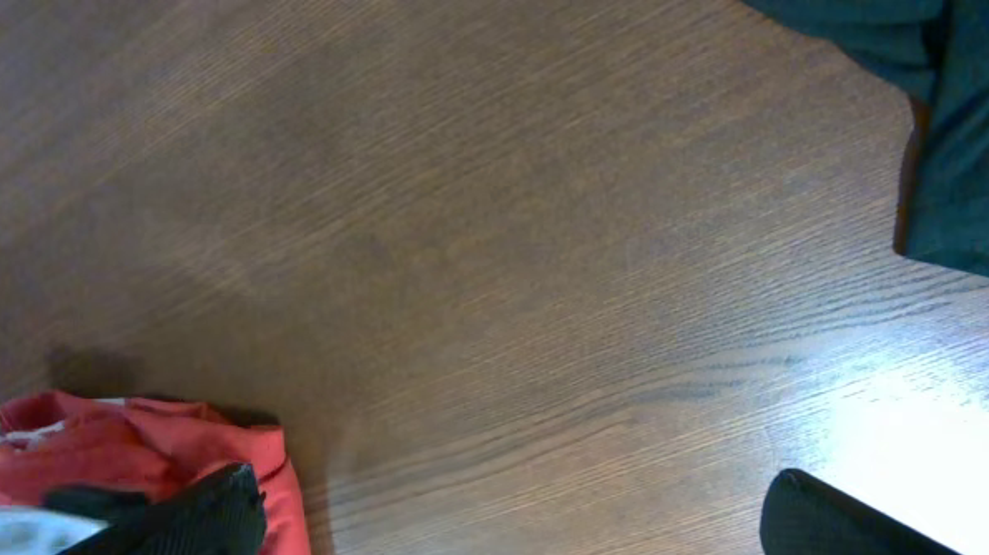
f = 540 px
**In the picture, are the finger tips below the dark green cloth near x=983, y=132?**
Yes.

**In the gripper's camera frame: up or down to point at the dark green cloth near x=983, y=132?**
It's up.

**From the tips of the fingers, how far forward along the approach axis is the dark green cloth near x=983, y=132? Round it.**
Estimated 19 centimetres.

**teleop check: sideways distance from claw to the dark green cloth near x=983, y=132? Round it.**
It comes to 22 centimetres to the right.

